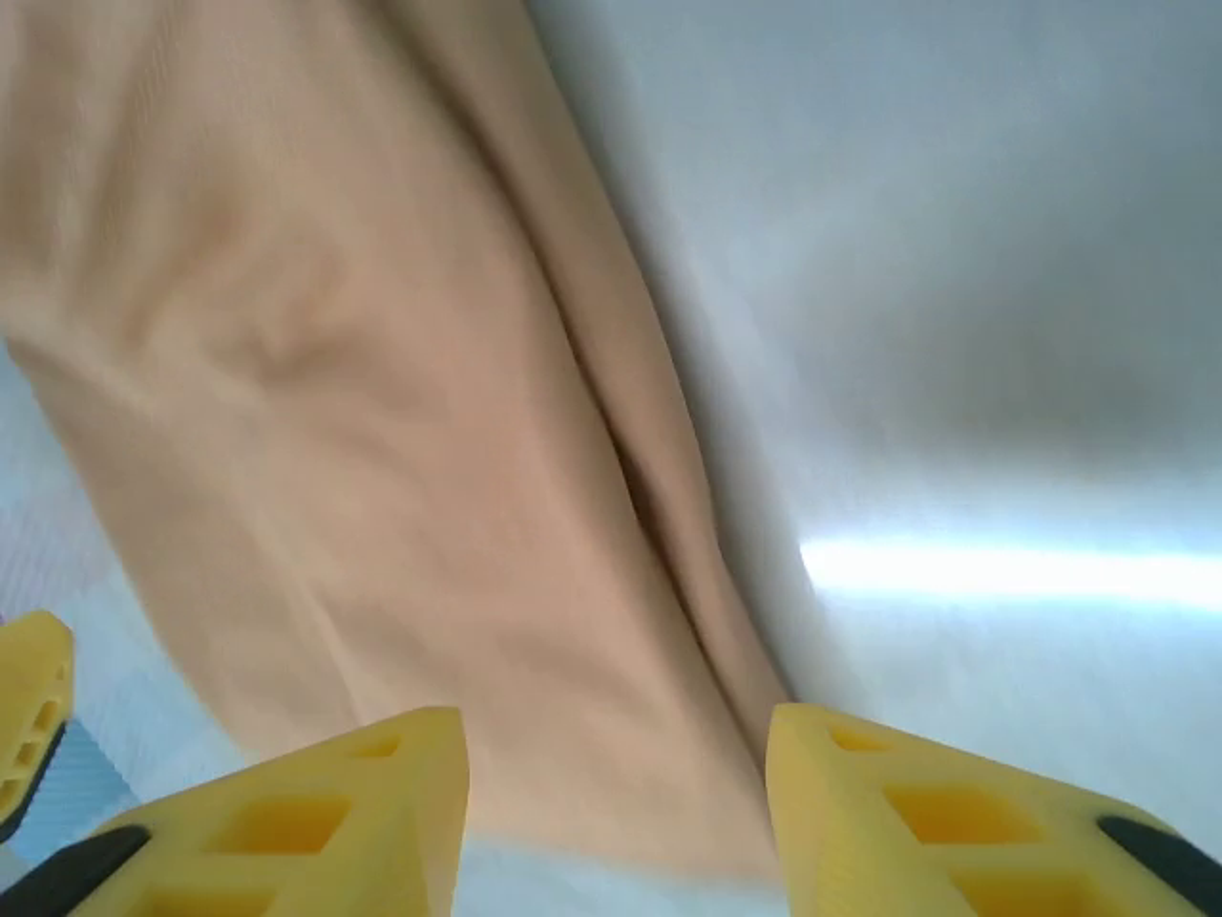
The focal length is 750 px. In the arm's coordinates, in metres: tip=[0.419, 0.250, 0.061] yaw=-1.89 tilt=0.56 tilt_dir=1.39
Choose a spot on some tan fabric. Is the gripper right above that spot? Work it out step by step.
Tan fabric: at (329, 316)
Going straight down, the gripper lands at: (762, 540)
Offset right in the image ≈ -0.090 m
Offset up in the image ≈ 0.027 m
Image right, in the arm's axes = (cos(yaw), sin(yaw)) = (cos(-1.89), sin(-1.89)) = (-0.314, -0.949)
Image up, in the arm's axes = (-sin(yaw), cos(yaw)) = (0.949, -0.314)
Move = offset right × image right + offset up × image up = -0.090 × (-0.314, -0.949) + 0.027 × (0.949, -0.314) = (0.054, 0.077) m
New position = tip + move = (0.419, 0.250) + (0.054, 0.077) = (0.473, 0.327) m
Distance to move = √(0.054² + 0.077²) = 0.094 m
Lined up (within 0.02 m)? 0.094 ≥ 0.02, so no
